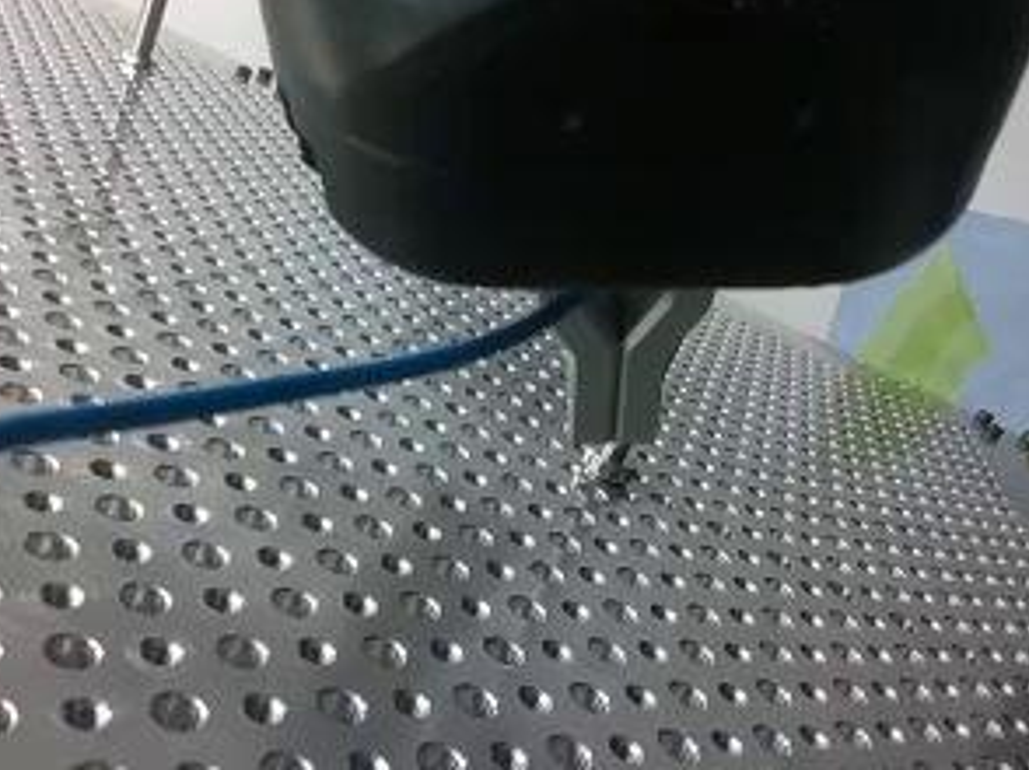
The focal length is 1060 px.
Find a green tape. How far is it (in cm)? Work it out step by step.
Pixel: (922, 344)
Edge pixels: (893, 298), (979, 358)
Apparent span = sqrt((979 - 893)**2 + (358 - 298)**2) = 105 px
Physical span ~ 6.9 cm
Depth = focal length * physical span / apparent span = 1060 * 6.9 / 105 = 69.7 cm
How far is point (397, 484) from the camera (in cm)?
26.8
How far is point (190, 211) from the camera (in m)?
0.398
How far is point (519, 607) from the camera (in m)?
0.242
